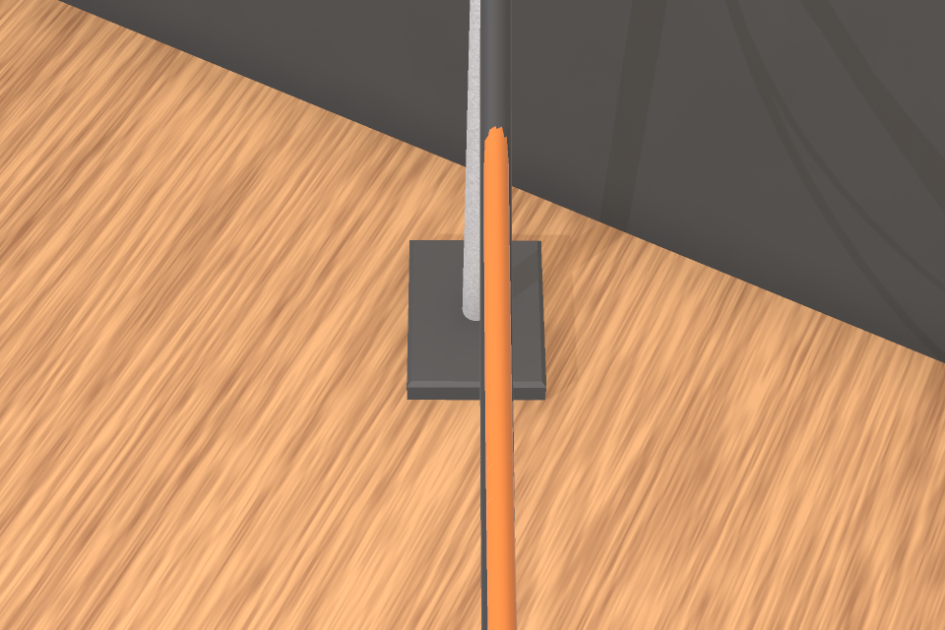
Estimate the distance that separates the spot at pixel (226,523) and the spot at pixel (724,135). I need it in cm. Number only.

26.6

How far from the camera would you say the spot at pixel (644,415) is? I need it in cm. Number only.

68.4

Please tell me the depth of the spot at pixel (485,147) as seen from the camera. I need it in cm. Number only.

44.1

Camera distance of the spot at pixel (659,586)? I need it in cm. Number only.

64.1

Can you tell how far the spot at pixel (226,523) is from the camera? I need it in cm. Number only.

65.3

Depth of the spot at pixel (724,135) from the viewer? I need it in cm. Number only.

65.3

